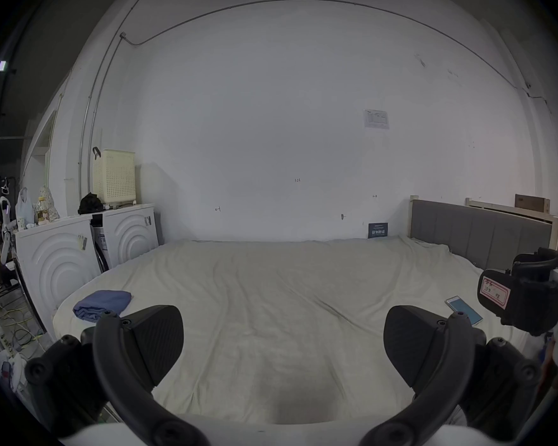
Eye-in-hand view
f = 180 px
**Question:** Which is nearest the camera out of pixel column 335, row 304 and pixel column 352, row 125?
**Answer:** Pixel column 335, row 304

**Question:** Tell me how far it is between pixel column 200, row 338 and pixel column 176, row 234. [inches] A rough figure will do.
**Answer:** 52 inches

**Question:** Please compare pixel column 143, row 147 and pixel column 230, row 67 and say which is nearer to the camera.
**Answer:** Pixel column 230, row 67

